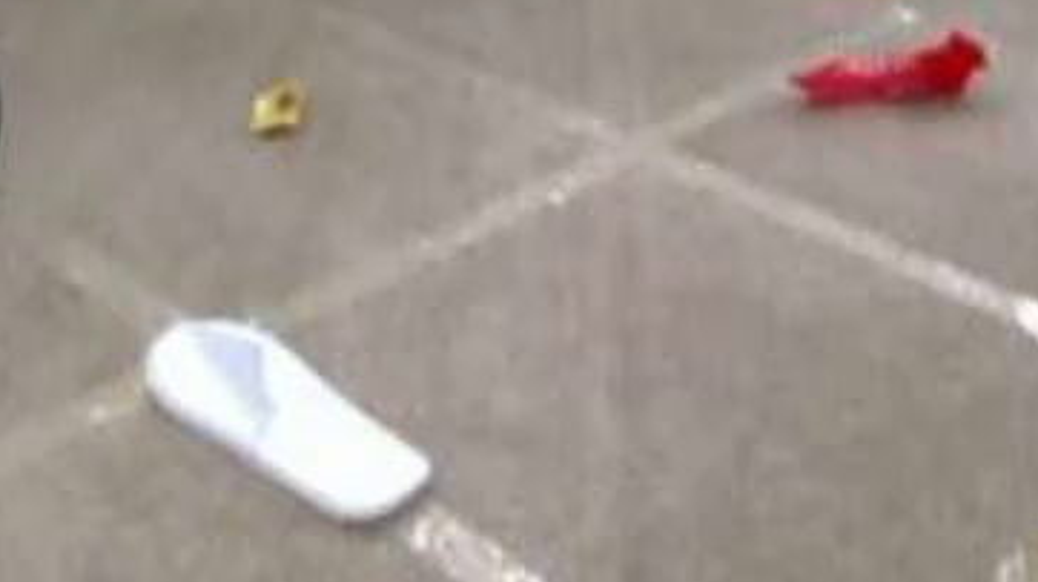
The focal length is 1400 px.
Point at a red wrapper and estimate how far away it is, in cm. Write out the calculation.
Location: (893, 70)
Edges: (792, 78), (989, 64)
Apparent size = sqrt((989 - 792)^2 + (78 - 64)^2) = 197 px
Real size: about 23.2 cm
Depth = focal length * real size / apparent size = 1400 * 23.2 / 197 = 164.9 cm
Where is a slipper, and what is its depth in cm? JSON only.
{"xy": [282, 414], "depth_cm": 104.9}
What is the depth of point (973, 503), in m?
0.978
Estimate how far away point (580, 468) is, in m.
1.012
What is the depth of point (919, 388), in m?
1.102
